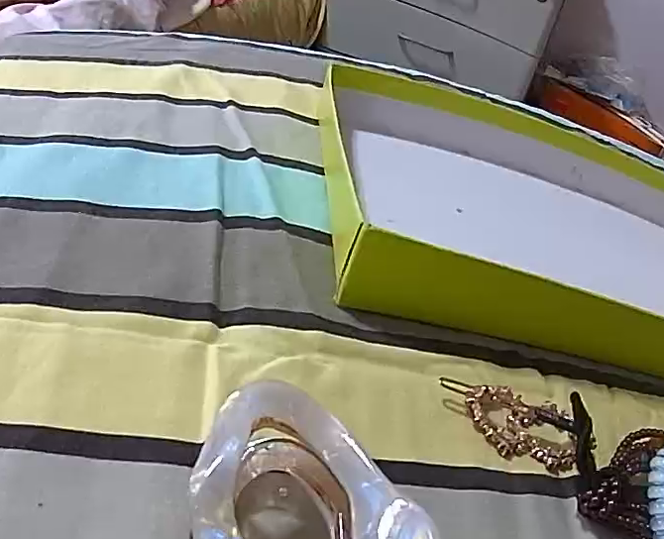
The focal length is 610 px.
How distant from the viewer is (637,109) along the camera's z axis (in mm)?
1287

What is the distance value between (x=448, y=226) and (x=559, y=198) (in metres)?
0.103

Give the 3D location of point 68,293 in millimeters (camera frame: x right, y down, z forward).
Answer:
(-82, 5, 180)

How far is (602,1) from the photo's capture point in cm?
124.9

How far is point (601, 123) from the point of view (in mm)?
1203

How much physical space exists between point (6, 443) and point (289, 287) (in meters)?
0.106

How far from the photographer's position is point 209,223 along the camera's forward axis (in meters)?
0.224

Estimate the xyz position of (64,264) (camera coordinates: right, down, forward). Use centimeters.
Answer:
(-8.8, -0.4, 19.1)

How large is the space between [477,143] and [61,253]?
22.7 cm

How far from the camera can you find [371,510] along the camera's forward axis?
113 mm

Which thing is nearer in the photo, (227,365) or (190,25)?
(227,365)

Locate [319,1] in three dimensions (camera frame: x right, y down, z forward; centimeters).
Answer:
(-0.3, -49.8, 105.1)

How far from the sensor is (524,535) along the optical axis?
0.160 metres

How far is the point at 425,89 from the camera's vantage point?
1.026 feet

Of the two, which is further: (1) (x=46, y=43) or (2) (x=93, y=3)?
(2) (x=93, y=3)

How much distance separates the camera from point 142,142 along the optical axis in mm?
261

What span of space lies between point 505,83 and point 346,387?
0.973 metres

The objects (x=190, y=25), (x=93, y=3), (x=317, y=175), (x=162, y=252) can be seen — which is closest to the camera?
(x=162, y=252)

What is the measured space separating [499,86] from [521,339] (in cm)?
91.7

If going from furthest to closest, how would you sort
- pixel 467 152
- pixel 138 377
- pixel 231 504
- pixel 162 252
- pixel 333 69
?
pixel 467 152 > pixel 333 69 > pixel 162 252 > pixel 138 377 > pixel 231 504

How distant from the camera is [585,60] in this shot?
4.234 feet

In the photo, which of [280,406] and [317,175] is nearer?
[280,406]

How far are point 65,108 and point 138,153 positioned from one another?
0.189 ft
